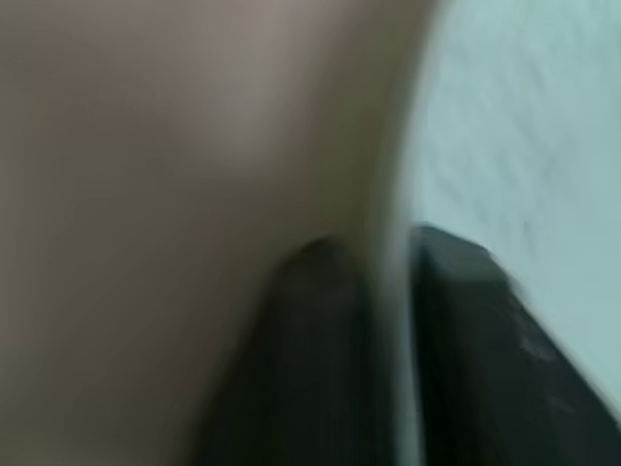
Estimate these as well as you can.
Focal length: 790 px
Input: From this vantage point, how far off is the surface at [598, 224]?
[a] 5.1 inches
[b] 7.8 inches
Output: a
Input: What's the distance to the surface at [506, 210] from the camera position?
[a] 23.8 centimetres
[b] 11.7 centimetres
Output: b
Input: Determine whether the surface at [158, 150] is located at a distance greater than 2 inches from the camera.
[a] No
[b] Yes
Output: b
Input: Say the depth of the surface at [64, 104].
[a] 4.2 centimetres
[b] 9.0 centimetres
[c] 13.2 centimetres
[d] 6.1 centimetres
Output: b
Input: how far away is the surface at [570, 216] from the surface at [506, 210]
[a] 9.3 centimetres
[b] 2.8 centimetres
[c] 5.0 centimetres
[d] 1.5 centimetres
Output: d
